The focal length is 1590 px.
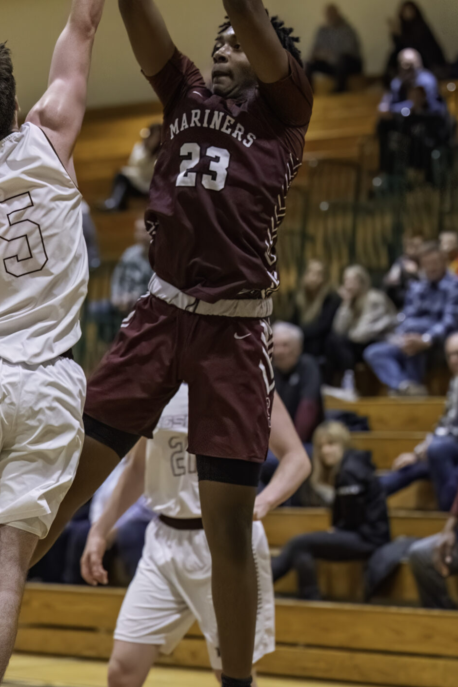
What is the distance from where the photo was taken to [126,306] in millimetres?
12258

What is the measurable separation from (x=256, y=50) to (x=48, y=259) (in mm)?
795

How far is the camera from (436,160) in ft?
46.1

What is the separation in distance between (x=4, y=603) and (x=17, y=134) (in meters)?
1.17

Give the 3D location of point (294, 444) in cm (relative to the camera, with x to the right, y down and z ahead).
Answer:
(22, 33, 531)

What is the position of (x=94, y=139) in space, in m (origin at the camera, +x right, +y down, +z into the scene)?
(-1.63, -2.47, 19.17)

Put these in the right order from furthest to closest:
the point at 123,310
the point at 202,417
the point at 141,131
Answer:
the point at 141,131, the point at 123,310, the point at 202,417

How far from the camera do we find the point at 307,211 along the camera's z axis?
1427 cm

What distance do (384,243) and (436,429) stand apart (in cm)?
412

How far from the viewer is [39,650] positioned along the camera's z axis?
34.2ft

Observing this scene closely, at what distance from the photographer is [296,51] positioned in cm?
454

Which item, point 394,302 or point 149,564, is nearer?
point 149,564

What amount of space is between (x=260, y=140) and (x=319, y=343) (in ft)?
26.4

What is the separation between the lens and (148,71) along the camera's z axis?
14.7ft

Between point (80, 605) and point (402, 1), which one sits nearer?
point (80, 605)

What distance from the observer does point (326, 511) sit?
33.6 feet

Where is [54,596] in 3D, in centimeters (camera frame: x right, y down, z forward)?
(-114, 166, 1043)

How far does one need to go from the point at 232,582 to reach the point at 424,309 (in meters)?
7.83

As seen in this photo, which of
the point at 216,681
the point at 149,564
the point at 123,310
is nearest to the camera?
the point at 149,564

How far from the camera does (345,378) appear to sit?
12.4 metres

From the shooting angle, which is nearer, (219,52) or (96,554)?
(219,52)

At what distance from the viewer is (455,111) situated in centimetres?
1565

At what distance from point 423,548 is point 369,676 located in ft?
2.65
